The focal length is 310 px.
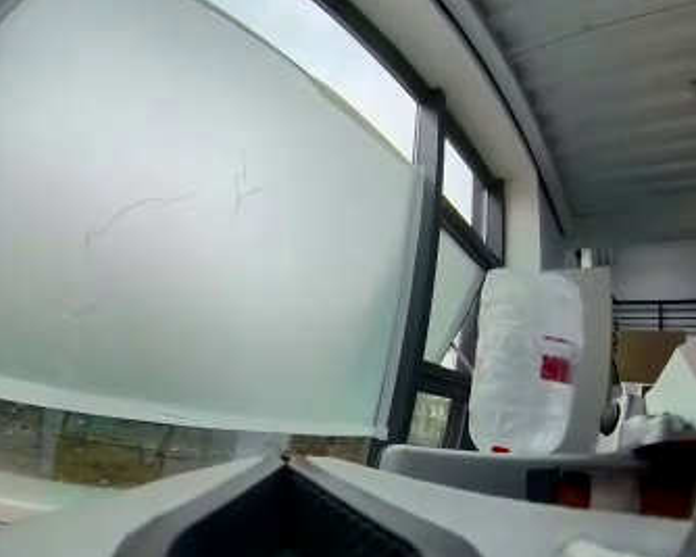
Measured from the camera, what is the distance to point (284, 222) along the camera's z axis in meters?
0.925

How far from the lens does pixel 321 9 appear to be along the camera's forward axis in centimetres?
117.6

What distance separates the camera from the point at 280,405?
85.8 centimetres

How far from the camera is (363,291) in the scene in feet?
3.792

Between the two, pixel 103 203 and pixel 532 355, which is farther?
pixel 532 355

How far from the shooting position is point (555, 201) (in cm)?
245.3

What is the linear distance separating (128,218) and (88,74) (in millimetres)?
393

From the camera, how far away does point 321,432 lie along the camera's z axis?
960 mm

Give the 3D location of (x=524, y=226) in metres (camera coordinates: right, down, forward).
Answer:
(1.165, -0.348, 2.020)

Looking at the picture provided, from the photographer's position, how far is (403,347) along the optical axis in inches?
48.53

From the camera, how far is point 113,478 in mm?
527

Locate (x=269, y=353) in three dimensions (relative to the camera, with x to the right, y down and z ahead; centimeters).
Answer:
(-21.6, 21.2, 84.8)

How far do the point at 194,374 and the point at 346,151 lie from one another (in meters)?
0.937

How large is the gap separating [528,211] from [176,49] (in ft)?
7.018

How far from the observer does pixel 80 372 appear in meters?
0.491

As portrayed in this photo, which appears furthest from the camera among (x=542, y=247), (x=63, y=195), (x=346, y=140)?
(x=542, y=247)

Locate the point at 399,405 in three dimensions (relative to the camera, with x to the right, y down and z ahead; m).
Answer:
(0.203, 0.474, 1.145)

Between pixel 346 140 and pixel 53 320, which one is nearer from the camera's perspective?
pixel 53 320

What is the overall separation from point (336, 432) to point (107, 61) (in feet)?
4.264

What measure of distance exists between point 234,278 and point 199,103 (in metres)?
0.502

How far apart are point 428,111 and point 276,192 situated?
1132 millimetres

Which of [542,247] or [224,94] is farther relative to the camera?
[542,247]

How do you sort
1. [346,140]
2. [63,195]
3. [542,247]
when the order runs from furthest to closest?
1. [542,247]
2. [346,140]
3. [63,195]
